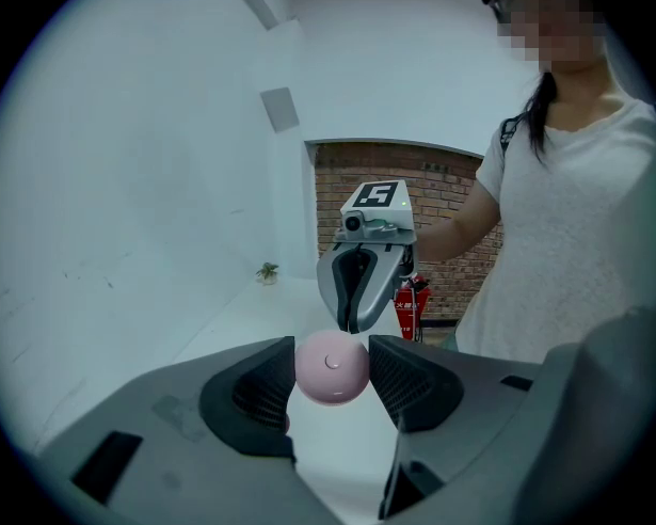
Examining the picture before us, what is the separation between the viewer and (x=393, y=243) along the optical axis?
0.544 ft

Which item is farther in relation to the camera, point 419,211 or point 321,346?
point 419,211

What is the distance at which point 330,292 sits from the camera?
0.14m

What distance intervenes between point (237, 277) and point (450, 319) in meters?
1.64

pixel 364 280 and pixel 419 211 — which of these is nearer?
pixel 364 280

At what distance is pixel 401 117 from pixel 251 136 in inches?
28.74

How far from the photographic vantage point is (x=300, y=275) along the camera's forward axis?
1019 millimetres

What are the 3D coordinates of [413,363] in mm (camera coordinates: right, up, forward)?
(36, -43, 57)

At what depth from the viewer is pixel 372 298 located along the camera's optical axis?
12.1 cm

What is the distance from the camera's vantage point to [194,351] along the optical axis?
0.33m

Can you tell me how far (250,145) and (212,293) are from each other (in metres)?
0.59

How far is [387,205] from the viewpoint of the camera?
0.559 feet

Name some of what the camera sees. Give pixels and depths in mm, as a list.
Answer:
- small round pale-pink tape measure [332,370]: 81 mm

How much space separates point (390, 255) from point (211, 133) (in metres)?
0.60

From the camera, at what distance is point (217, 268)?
1.537 ft

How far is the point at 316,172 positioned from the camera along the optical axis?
93.0cm

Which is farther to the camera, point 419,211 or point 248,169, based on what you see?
point 419,211

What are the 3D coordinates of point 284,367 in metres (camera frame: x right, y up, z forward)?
(-0.023, -0.055, 0.074)
